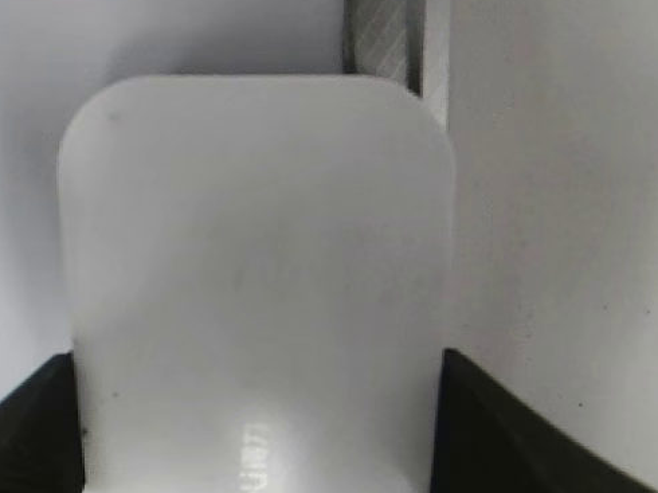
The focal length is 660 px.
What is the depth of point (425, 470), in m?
0.114
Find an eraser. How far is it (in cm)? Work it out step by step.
Position in the image: (257, 267)
Edge pixels: (73, 339), (439, 339)
Size in pixels = 439 - 73 = 366 px
Real size ≈ 6.0 cm
Distance = focal length · real size / size in pixels = 660 · 6.0 / 366 = 10.8 cm
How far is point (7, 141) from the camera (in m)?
0.132
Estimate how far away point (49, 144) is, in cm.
13.2
